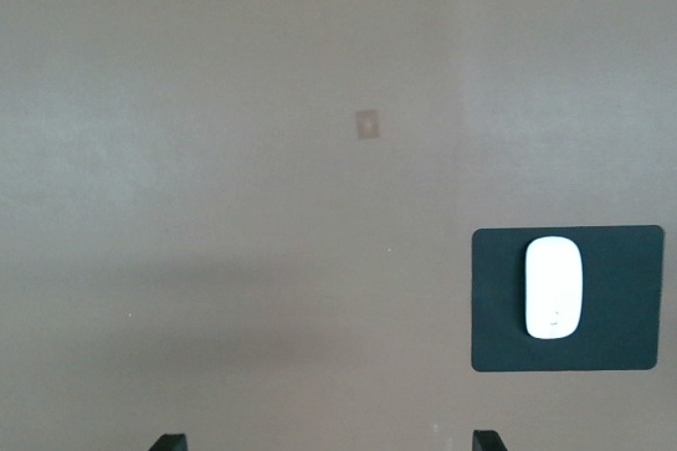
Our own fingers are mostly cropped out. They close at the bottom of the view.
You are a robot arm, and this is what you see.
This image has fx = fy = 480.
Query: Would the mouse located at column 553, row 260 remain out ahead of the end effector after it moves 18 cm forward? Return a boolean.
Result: True
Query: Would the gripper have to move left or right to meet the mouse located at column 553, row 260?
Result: Right, as far as I can tell.
